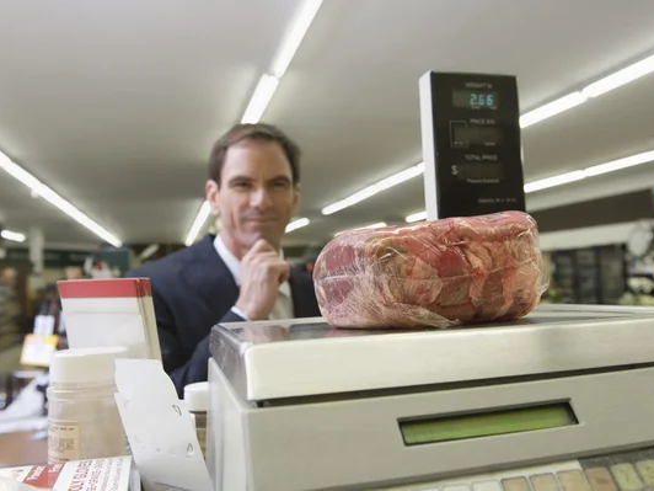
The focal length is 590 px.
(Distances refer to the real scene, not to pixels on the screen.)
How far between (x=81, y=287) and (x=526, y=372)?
50 centimetres

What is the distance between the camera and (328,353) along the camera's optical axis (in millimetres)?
404

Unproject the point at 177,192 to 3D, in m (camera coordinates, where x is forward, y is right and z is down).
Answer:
(8.66, -2.19, -0.77)

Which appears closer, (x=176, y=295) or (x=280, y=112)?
(x=176, y=295)

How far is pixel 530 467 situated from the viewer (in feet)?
1.31

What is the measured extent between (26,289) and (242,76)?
27.3 feet

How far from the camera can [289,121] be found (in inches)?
210

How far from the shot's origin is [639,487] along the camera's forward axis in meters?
0.40

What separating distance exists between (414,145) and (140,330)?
587 cm

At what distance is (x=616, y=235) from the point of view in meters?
8.58

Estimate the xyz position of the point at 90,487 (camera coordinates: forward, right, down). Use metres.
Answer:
(0.47, -0.19, 0.19)

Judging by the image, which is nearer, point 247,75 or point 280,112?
point 247,75

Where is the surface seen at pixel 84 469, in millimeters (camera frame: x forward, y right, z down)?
(522, -214, 198)

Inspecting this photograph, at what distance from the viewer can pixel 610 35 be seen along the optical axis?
3.68 meters

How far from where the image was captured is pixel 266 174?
1378 millimetres

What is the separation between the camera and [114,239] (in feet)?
47.9

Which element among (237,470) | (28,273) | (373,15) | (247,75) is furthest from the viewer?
(28,273)

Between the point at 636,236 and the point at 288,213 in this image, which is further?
the point at 636,236

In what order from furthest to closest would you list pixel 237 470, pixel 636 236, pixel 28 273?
pixel 28 273 → pixel 636 236 → pixel 237 470

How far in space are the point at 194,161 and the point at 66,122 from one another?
5.70 feet

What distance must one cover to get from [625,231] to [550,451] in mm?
9055

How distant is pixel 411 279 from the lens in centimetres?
47

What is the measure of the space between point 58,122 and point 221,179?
14.6 feet
